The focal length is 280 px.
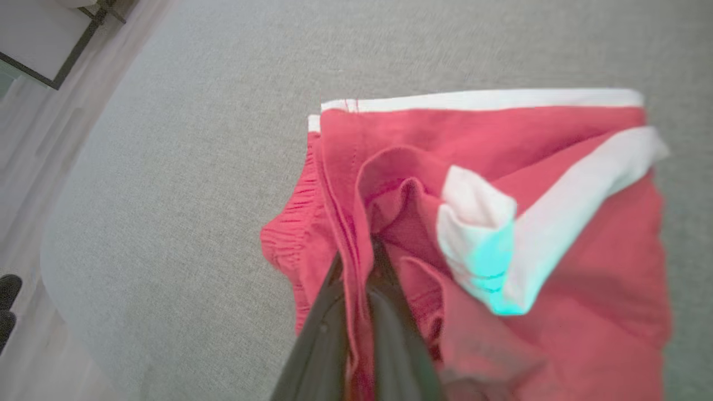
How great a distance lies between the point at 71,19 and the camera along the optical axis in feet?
4.618

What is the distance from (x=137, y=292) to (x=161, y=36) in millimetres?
353

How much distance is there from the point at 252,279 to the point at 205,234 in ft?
0.209

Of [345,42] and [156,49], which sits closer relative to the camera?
[345,42]

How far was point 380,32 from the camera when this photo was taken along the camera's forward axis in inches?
7.89

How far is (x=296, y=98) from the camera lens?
0.699 feet

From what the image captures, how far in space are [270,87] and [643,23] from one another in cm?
24.4

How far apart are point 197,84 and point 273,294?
248mm

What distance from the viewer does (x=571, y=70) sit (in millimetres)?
139

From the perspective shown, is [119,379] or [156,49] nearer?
[119,379]

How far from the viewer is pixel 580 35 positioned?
0.143 meters

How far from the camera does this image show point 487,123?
14.9 centimetres

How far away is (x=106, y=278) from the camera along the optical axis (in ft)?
0.897

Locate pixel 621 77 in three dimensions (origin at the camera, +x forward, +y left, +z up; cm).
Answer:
(12.8, -13.0, 7.2)

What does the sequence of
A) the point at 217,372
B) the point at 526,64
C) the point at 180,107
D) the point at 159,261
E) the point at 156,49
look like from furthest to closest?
the point at 156,49 > the point at 180,107 > the point at 159,261 > the point at 217,372 > the point at 526,64

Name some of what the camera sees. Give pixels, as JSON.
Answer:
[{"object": "garment", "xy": [401, 167]}]

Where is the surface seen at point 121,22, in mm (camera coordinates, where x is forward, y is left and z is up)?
(1500, 1361, 1160)

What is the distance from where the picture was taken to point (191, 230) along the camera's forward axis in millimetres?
224
